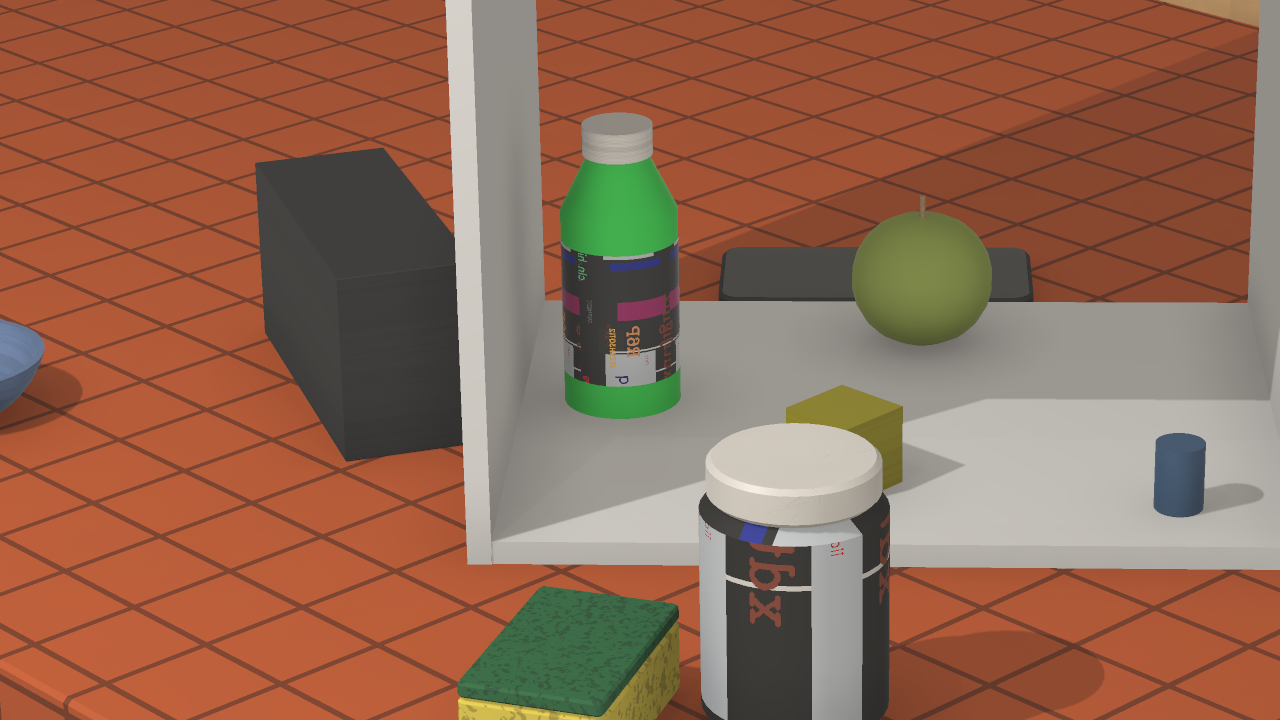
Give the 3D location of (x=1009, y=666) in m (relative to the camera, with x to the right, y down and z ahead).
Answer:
(0.139, 0.115, 1.494)

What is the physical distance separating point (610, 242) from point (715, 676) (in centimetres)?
28.7

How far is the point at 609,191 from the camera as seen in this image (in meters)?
1.666

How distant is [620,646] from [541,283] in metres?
0.401

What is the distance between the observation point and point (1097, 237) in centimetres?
192.0

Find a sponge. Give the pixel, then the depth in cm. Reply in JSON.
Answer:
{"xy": [577, 660], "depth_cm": 142.6}

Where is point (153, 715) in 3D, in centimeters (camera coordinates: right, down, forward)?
(-18.0, 13.2, 147.0)

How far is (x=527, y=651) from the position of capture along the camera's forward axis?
143.3 centimetres

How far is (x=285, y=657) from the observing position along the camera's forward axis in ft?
4.962

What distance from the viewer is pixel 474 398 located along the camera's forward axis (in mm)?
1560

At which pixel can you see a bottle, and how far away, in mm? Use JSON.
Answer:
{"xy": [620, 275], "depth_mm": 1672}

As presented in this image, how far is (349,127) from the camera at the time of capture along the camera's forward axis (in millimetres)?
2095

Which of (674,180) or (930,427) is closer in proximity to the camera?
(930,427)

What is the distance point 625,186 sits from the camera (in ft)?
5.466

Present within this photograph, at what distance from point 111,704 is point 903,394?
1.338ft

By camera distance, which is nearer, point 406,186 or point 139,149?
point 406,186

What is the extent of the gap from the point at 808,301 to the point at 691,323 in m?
0.059

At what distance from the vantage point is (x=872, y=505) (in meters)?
1.411

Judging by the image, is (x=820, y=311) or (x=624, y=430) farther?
(x=820, y=311)
